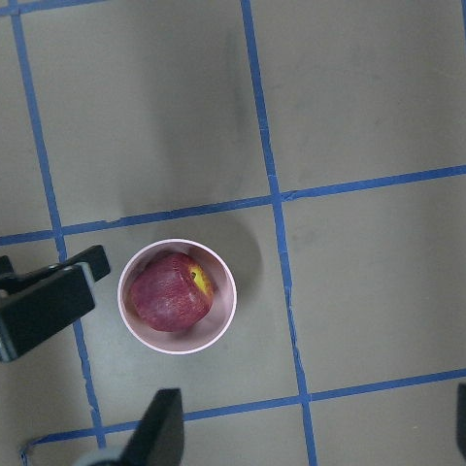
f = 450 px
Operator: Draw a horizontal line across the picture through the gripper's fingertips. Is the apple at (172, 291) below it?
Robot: no
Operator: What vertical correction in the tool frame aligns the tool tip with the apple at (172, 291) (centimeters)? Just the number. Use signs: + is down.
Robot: 2.9
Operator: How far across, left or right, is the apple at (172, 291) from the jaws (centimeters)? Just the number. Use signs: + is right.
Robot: -12.5
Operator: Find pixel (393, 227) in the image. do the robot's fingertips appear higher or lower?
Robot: lower
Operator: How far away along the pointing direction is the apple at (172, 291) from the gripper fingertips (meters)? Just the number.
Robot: 0.286
